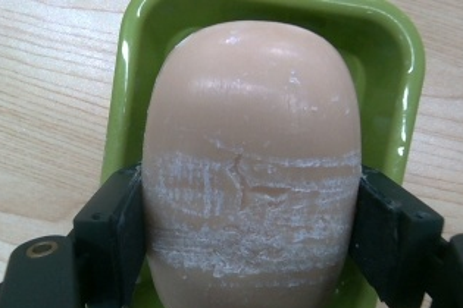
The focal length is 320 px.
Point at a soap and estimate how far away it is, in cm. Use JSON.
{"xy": [253, 176], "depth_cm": 7.0}
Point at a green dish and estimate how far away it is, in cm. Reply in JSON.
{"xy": [407, 66], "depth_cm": 9.9}
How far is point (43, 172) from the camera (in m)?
0.133
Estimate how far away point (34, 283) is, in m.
0.055
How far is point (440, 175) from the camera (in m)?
0.132
